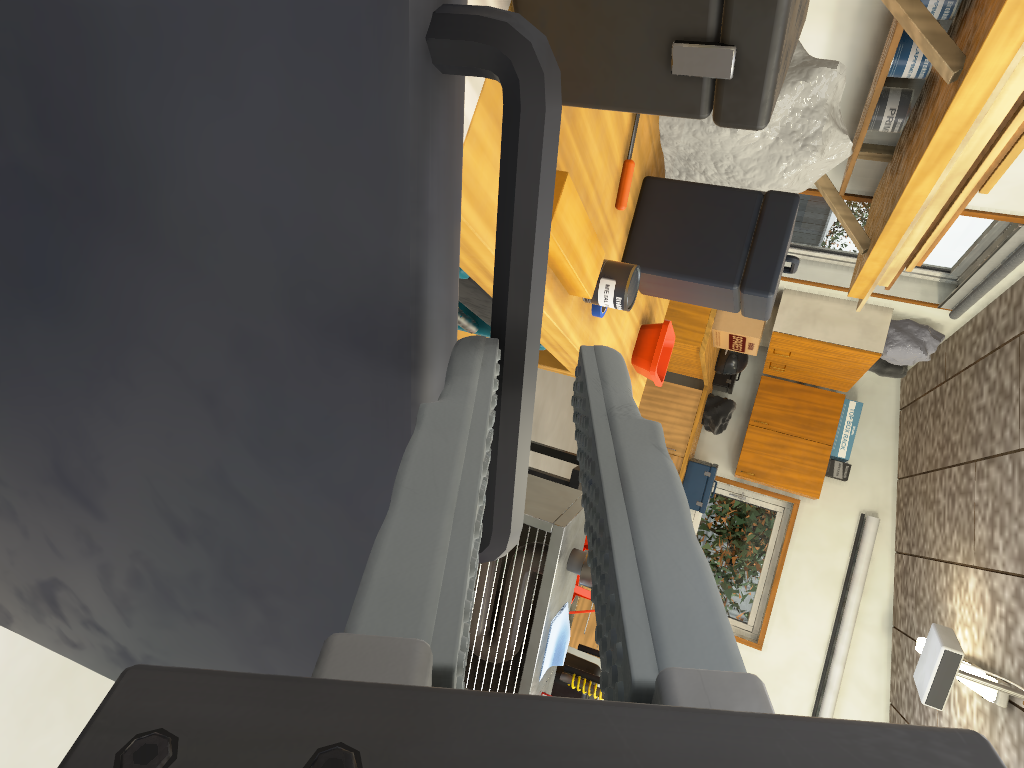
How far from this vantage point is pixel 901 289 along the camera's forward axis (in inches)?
158.48

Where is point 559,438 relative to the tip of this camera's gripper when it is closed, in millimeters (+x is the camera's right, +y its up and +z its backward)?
(358, -422, -4810)

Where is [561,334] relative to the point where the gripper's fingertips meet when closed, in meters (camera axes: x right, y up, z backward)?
(0.088, 0.091, -1.065)

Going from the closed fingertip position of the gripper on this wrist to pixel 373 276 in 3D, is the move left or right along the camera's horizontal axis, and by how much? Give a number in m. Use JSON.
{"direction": "left", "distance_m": 0.041}

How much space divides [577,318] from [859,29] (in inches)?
64.43

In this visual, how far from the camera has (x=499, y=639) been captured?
1.909 m

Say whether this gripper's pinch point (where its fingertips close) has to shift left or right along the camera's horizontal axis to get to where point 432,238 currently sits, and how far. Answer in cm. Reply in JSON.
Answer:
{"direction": "left", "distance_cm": 2.6}

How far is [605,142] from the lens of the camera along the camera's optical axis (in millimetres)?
1167

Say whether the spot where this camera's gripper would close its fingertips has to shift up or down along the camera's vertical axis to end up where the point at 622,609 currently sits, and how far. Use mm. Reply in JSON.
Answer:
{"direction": "down", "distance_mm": 33}

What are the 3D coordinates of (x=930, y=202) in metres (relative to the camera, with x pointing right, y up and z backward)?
(1.332, 0.577, -2.062)

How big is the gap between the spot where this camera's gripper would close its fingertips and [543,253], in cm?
3.0

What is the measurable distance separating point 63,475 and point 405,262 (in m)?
0.191

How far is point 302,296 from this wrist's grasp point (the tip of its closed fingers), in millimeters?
66

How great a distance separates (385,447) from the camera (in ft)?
0.608

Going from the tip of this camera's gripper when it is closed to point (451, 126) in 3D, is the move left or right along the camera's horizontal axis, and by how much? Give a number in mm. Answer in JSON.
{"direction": "left", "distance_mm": 21}

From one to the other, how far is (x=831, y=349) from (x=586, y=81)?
4.158 m

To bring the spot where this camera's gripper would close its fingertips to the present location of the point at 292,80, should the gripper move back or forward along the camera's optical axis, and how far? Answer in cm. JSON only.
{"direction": "back", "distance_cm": 1.8}

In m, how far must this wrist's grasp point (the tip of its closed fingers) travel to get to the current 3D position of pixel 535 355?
0.004

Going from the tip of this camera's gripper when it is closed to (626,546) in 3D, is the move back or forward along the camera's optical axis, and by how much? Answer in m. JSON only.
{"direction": "back", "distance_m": 0.072}

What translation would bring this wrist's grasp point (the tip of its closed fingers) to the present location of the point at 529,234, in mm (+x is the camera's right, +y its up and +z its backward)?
(-2, 31, 16)
